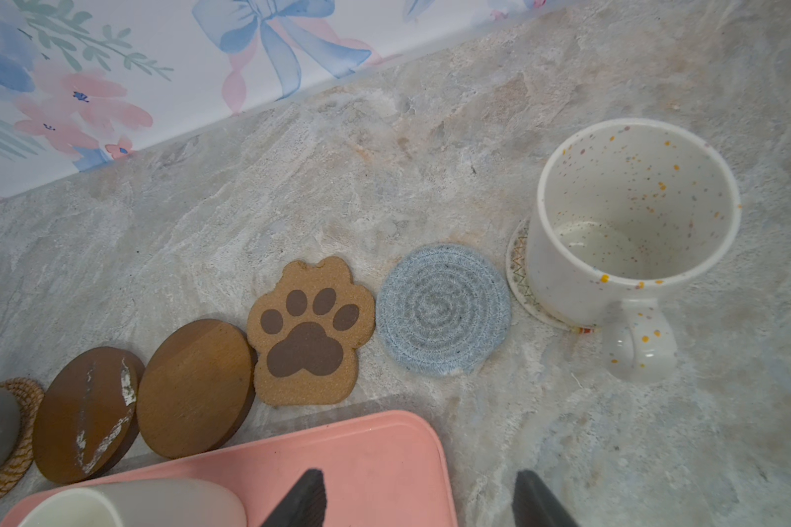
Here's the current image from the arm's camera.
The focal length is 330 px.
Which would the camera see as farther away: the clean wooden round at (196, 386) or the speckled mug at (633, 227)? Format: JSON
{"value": "clean wooden round"}
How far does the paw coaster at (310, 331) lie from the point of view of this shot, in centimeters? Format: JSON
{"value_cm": 28.3}
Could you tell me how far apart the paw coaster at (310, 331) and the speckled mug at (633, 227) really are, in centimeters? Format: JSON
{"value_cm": 25.7}
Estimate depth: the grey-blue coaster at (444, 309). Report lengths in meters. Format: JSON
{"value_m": 0.265}
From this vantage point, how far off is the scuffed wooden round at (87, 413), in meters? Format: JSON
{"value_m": 0.297}
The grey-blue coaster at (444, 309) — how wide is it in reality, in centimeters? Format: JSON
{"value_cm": 10.5}
